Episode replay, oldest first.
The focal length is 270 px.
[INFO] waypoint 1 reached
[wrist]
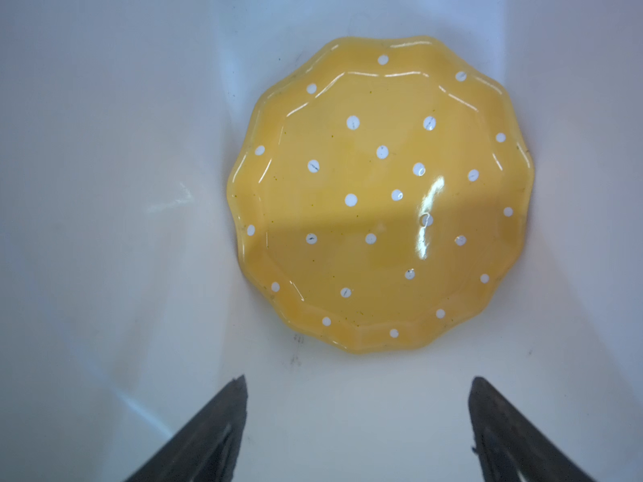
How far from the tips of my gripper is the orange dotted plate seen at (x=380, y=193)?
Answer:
12.6 cm
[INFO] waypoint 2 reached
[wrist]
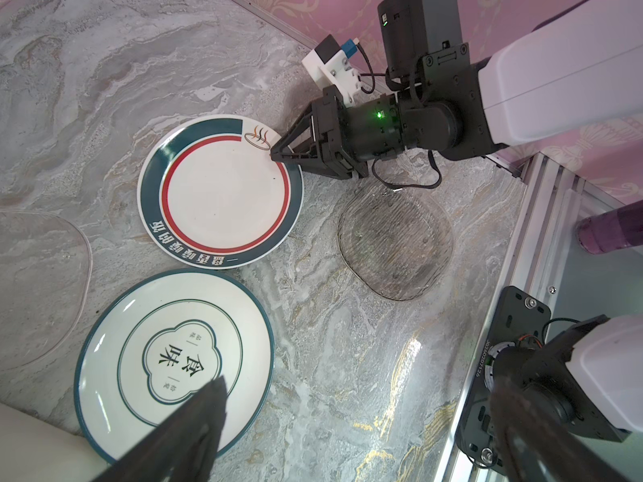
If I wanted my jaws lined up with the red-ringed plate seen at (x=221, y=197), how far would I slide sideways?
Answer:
Left: 16.3 cm
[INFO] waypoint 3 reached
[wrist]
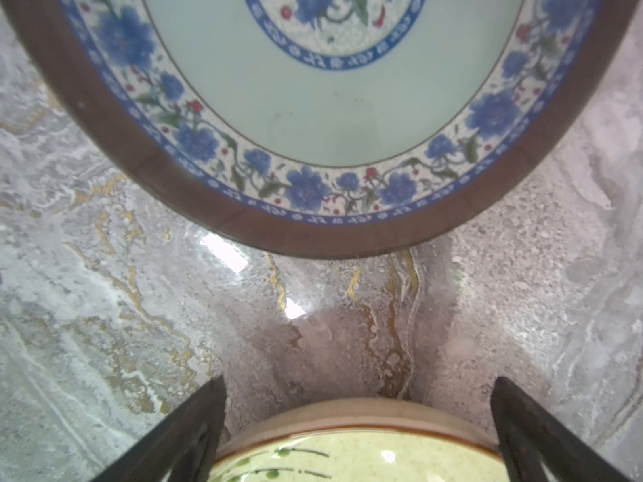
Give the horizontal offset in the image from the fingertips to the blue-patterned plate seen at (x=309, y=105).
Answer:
Left: 1.4 cm
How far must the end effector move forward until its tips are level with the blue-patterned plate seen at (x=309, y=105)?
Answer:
3.1 cm
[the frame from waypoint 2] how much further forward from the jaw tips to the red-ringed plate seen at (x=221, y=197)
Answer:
25.9 cm
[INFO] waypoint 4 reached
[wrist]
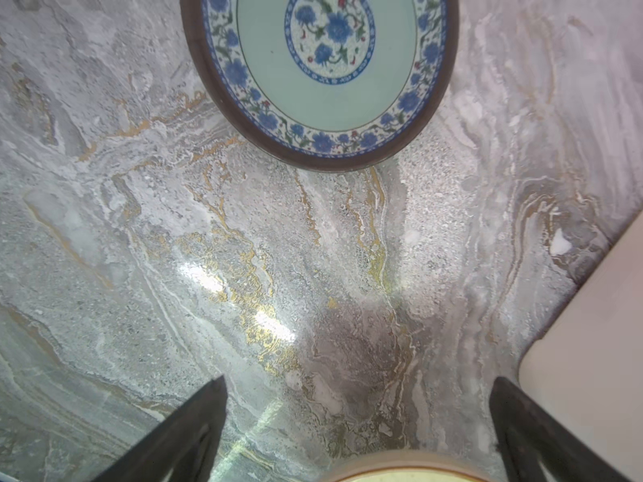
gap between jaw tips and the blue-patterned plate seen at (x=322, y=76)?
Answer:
16.4 cm
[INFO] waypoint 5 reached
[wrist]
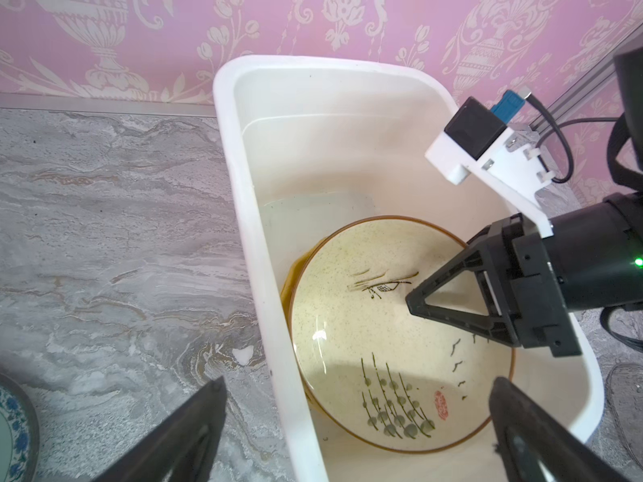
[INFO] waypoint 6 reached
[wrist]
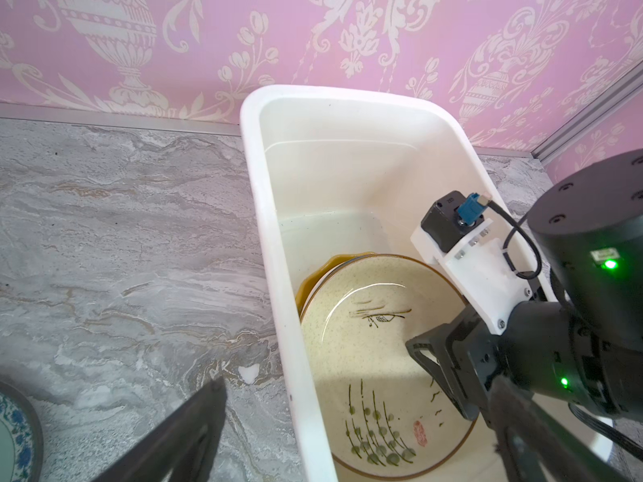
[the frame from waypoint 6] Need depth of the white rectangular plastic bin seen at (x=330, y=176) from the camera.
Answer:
34.1 cm
